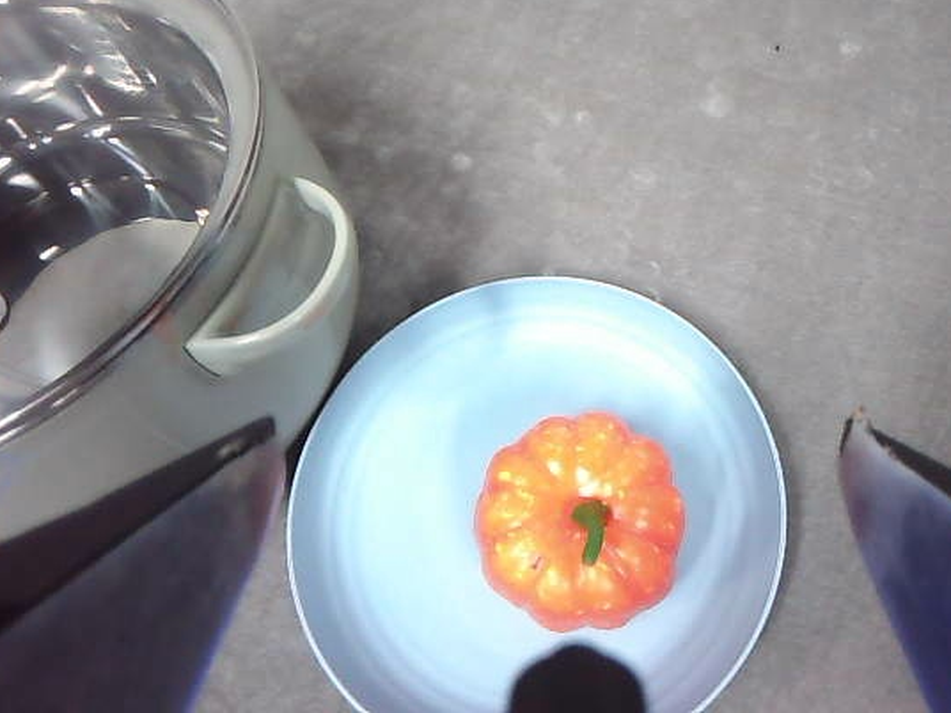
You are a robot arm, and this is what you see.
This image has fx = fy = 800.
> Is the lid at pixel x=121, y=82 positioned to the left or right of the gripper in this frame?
left
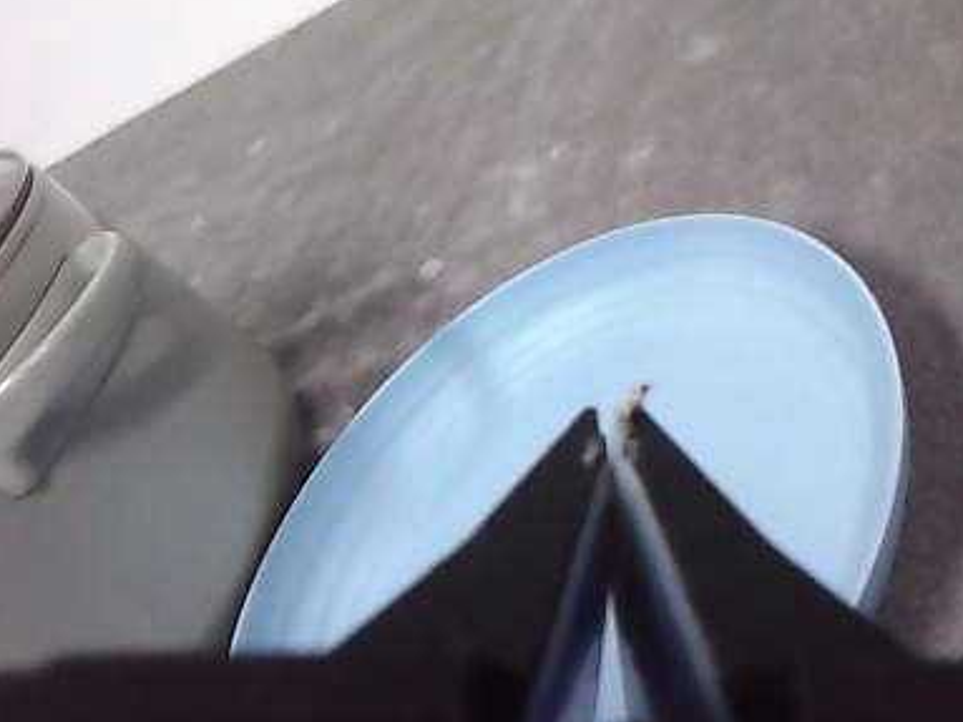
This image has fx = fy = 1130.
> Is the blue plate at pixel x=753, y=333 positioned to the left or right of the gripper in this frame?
right
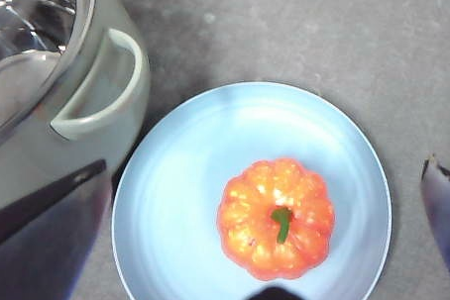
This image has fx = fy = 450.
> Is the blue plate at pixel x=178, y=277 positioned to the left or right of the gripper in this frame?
left
